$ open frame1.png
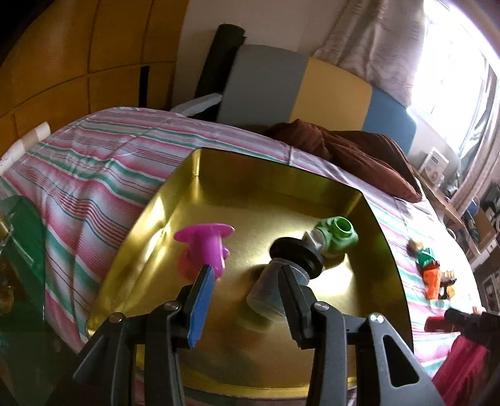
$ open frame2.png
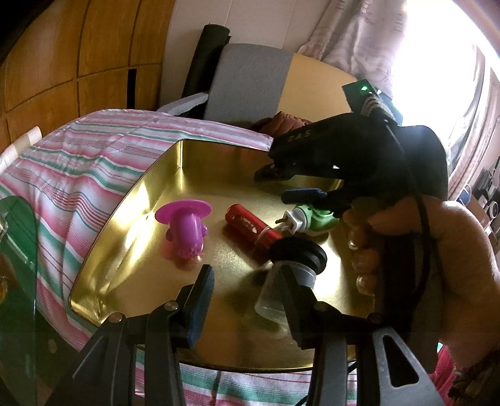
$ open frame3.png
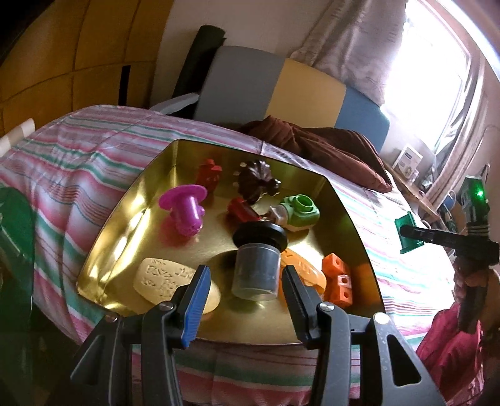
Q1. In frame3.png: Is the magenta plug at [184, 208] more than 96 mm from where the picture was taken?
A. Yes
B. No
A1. A. Yes

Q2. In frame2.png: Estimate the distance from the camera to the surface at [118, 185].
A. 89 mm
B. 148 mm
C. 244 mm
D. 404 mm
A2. C. 244 mm

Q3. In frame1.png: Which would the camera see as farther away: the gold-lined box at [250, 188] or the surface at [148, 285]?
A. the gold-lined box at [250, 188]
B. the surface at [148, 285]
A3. A. the gold-lined box at [250, 188]

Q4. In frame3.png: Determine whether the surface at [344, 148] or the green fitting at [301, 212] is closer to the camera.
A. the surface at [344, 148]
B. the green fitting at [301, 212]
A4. B. the green fitting at [301, 212]

